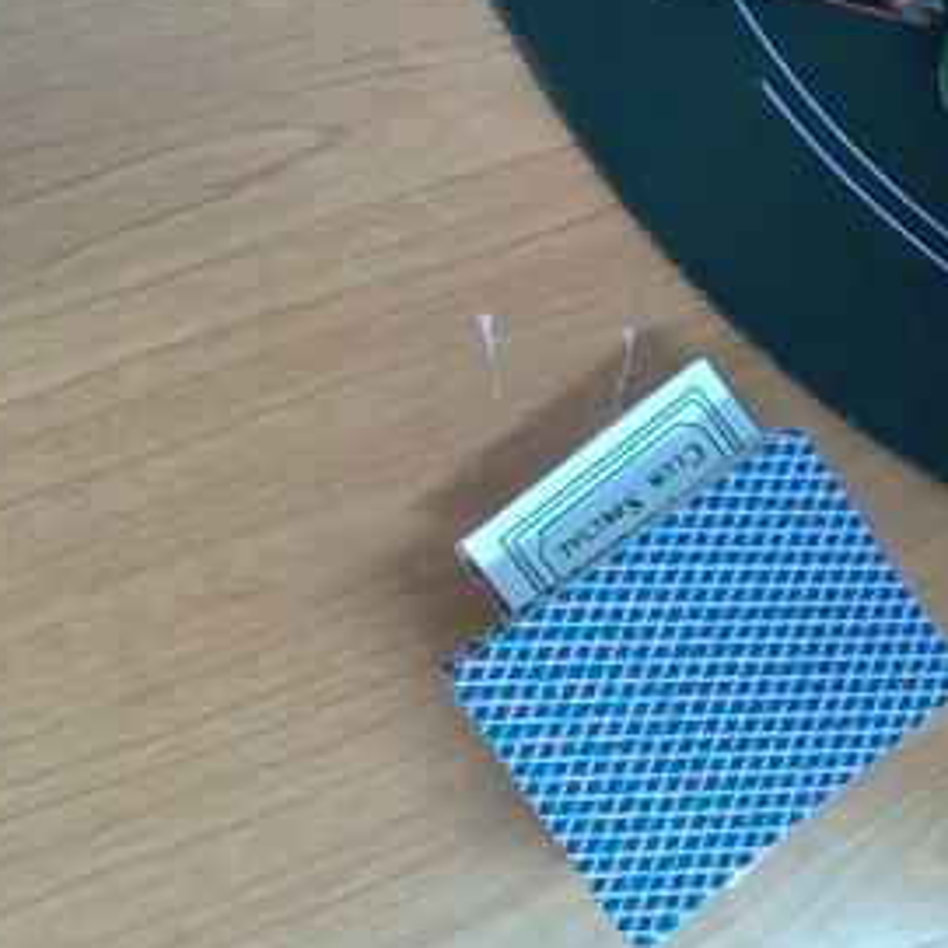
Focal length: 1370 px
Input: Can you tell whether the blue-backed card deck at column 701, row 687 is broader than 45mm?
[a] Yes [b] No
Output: [a] Yes
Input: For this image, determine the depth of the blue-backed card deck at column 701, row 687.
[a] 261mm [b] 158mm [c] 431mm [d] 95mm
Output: [a] 261mm
